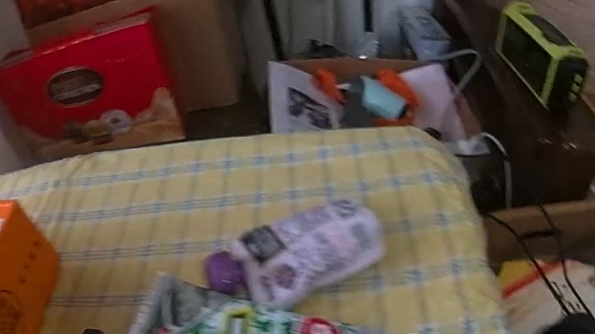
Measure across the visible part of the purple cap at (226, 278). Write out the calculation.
Actual size: about 2.9 cm
Opposite edges: (221, 251), (229, 295)
Size in the image = sqrt((229 - 221)^2 + (295 - 251)^2) = 45 px
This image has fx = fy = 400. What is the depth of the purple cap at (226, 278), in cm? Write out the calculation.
Distance = focal length * actual size / size in the image = 400 * 2.9 / 45 = 25.8 cm
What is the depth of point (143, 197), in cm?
36.0
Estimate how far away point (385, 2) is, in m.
0.909
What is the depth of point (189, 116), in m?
0.765
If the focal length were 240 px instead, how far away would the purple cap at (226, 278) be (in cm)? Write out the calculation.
Distance = focal length * actual size / size in the image = 240 * 2.9 / 45 = 15.5 cm
